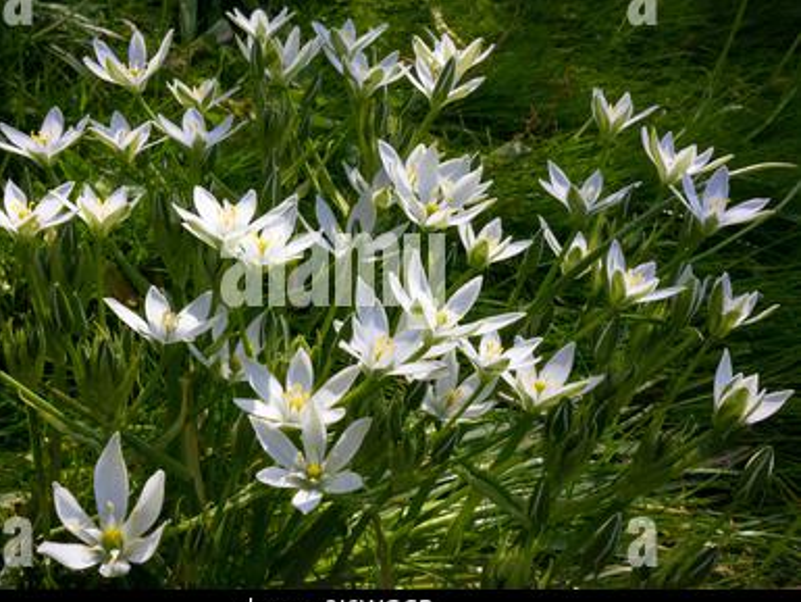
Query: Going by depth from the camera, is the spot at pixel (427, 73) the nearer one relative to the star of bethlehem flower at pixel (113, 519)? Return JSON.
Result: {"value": false}
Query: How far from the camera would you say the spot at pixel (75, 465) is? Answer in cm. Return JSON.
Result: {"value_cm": 69.6}
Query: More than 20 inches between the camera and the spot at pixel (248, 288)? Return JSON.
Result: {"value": true}
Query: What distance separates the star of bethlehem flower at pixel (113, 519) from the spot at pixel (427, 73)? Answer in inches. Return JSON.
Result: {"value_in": 9.4}
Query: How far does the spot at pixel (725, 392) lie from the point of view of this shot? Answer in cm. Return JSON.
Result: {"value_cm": 61.9}
